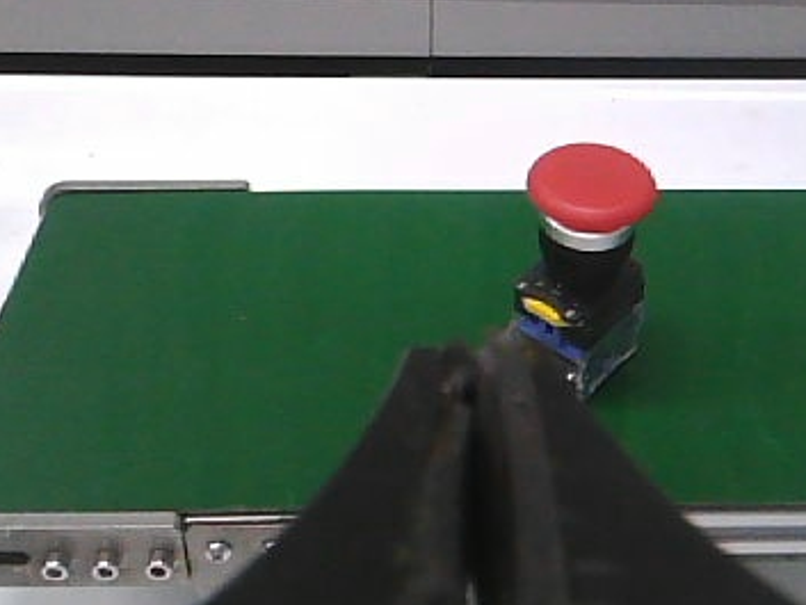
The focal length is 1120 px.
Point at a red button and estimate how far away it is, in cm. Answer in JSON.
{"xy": [590, 188], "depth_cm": 32.5}
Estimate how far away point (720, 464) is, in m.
0.34
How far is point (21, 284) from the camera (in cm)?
39.6
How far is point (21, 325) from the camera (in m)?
0.38
